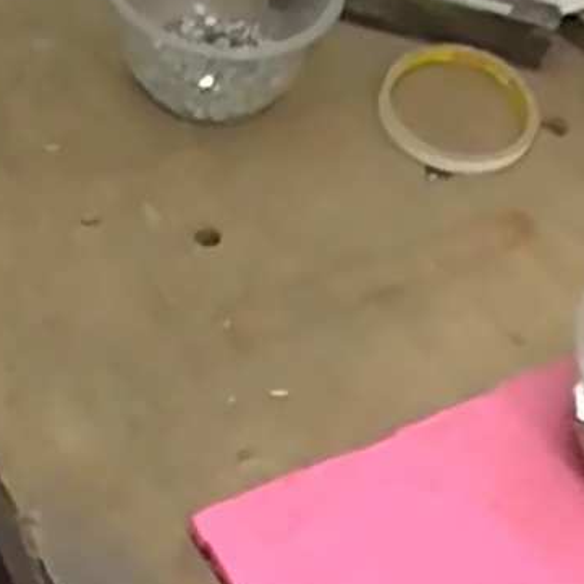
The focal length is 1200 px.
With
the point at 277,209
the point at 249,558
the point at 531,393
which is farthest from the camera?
the point at 277,209

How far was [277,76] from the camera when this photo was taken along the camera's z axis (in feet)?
2.069

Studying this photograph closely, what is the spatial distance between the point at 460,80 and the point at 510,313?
0.488ft

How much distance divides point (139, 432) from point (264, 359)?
69 millimetres

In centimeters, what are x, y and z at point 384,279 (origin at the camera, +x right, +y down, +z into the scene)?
(4.3, -0.6, 57.0)

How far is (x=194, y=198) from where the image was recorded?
57.9 cm

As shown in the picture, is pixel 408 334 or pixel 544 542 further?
pixel 408 334

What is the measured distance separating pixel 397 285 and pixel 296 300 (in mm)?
50

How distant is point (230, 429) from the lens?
50.1cm

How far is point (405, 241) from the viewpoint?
58.7 cm

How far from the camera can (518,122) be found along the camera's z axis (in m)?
0.645

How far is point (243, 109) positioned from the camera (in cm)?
62.0

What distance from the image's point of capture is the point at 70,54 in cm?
63.0

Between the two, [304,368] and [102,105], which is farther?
[102,105]

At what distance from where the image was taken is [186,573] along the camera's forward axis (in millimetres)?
456

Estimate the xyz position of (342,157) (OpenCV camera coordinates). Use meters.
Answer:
(0.024, -0.066, 0.614)

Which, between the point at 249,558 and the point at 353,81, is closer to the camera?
the point at 249,558

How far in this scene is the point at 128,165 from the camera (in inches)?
23.02

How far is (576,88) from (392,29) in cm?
10.3

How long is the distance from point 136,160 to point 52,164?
1.61 inches

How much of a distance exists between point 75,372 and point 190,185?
0.410 feet

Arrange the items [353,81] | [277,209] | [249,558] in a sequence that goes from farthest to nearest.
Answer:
[353,81] > [277,209] > [249,558]

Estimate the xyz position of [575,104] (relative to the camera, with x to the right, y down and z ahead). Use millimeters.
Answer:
(149, -98, 661)
